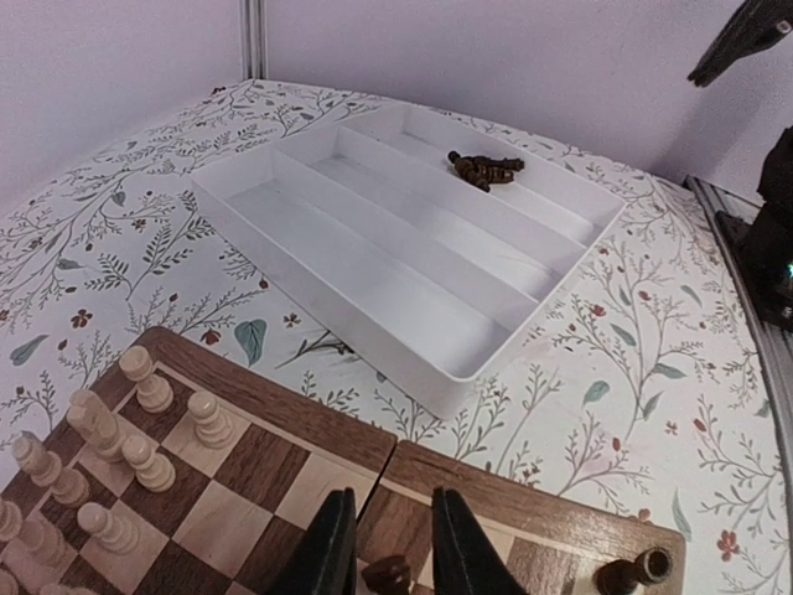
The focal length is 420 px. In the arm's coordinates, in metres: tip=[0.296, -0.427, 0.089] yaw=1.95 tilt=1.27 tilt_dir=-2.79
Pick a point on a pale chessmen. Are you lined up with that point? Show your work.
Pale chessmen: at (155, 393)
Spot straight below the gripper: (380, 554)
Gap right in the picture ≈ -0.100 m
Gap up in the picture ≈ 0.055 m
Picture right, in the arm's axes = (cos(yaw), sin(yaw)) = (cos(1.95), sin(1.95)) = (-0.370, 0.929)
Picture up, in the arm's axes = (-sin(yaw), cos(yaw)) = (-0.929, -0.370)
Move = gap right * picture right + gap up * picture up = -0.100 * (-0.370, 0.929) + 0.055 * (-0.929, -0.370) = (-0.014, -0.113) m
Goal = tip + move = (0.296, -0.427) + (-0.014, -0.113) = (0.282, -0.540) m
Length of the move = sqrt((-0.014)^2 + (-0.113)^2) = 0.114 m
Lined up (within 0.02 m)? 0.114 >= 0.02, so no
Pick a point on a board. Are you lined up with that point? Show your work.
Board: at (552, 539)
Spot straight below the gripper: (380, 554)
Gap right in the picture ≈ 0.068 m
Gap up in the picture ≈ 0.003 m
Picture right, in the arm's axes = (cos(yaw), sin(yaw)) = (cos(1.95), sin(1.95)) = (-0.370, 0.929)
Picture up, in the arm's axes = (-sin(yaw), cos(yaw)) = (-0.929, -0.370)
Move = gap right * picture right + gap up * picture up = 0.068 * (-0.370, 0.929) + 0.003 * (-0.929, -0.370) = (-0.028, 0.062) m
Goal = tip + move = (0.296, -0.427) + (-0.028, 0.062) = (0.268, -0.365) m
Length of the move = sqrt((-0.028)^2 + 0.062^2) = 0.068 m
Lined up (within 0.02 m)? 0.068 >= 0.02, so no
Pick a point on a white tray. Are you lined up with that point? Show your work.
White tray: at (425, 269)
Spot straight below the gripper: (380, 554)
Gap right in the picture ≈ 0.027 m
Gap up in the picture ≈ 0.182 m
Picture right, in the arm's axes = (cos(yaw), sin(yaw)) = (cos(1.95), sin(1.95)) = (-0.370, 0.929)
Picture up, in the arm's axes = (-sin(yaw), cos(yaw)) = (-0.929, -0.370)
Move = gap right * picture right + gap up * picture up = 0.027 * (-0.370, 0.929) + 0.182 * (-0.929, -0.370) = (-0.179, -0.042) m
Goal = tip + move = (0.296, -0.427) + (-0.179, -0.042) = (0.117, -0.469) m
Length of the move = sqrt((-0.179)^2 + (-0.042)^2) = 0.184 m
Lined up (within 0.02 m)? 0.184 >= 0.02, so no
